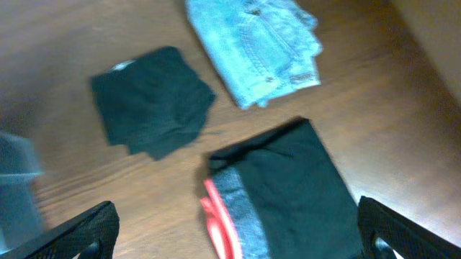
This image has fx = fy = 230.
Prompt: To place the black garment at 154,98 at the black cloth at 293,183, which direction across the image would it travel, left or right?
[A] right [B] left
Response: [A] right

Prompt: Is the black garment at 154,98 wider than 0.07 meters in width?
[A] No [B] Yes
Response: [B] Yes

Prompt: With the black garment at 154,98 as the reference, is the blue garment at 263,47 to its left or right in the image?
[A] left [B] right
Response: [B] right

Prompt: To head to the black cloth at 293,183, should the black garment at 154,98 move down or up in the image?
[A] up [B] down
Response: [B] down

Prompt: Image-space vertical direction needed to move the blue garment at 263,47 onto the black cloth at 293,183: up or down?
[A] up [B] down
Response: [B] down

